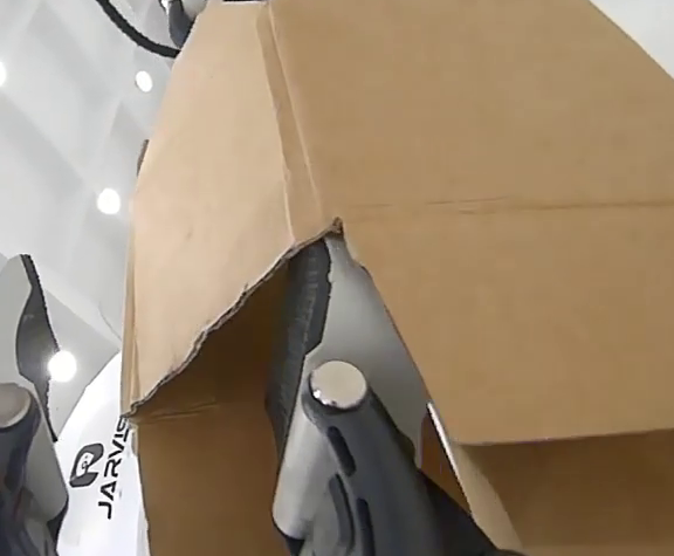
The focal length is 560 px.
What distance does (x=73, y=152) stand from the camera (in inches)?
181.94

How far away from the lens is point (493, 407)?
97 millimetres

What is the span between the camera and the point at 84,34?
4.80m

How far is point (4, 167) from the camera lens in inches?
165.06

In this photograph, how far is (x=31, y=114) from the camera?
436.1cm

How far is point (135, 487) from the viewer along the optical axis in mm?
339

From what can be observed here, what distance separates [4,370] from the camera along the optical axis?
0.09 metres

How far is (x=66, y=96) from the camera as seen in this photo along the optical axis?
4621 millimetres

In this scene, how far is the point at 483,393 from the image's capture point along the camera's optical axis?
9.8cm

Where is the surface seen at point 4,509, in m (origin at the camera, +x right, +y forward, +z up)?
(-0.044, 0.067, -0.031)
